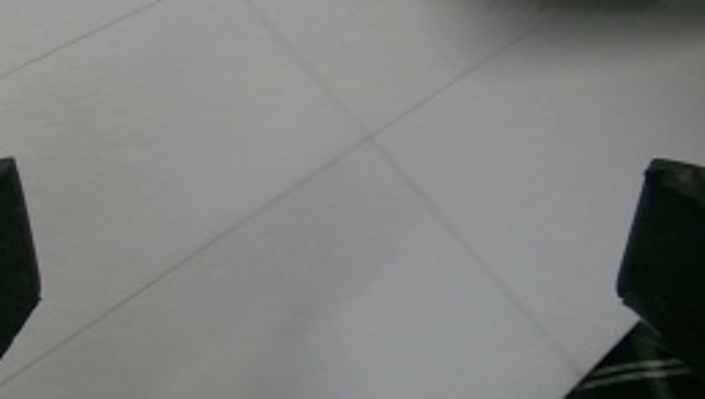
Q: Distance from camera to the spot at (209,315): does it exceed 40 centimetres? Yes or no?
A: no
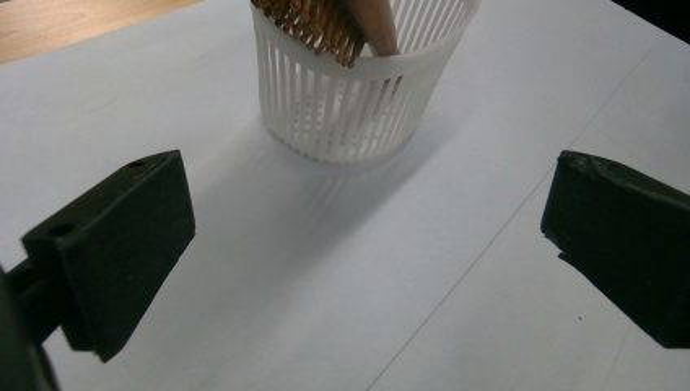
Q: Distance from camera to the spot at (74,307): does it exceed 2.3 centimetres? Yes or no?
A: yes
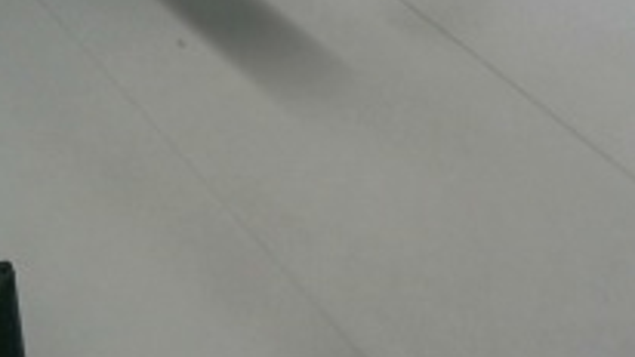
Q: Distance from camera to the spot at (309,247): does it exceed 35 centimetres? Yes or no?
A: no
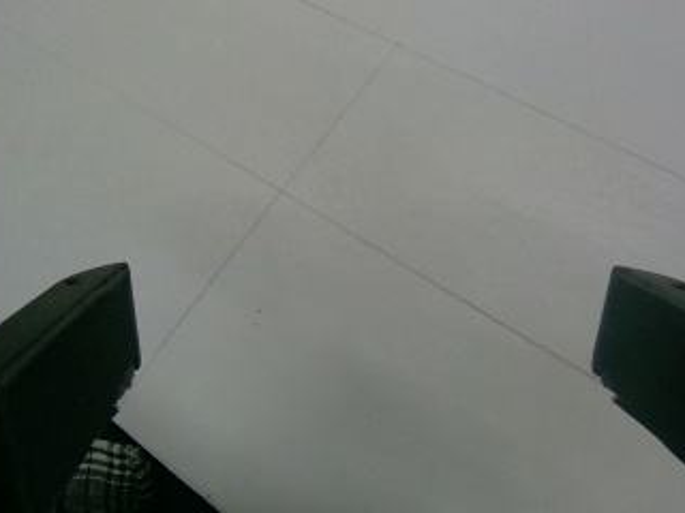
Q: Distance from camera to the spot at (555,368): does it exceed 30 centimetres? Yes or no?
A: no
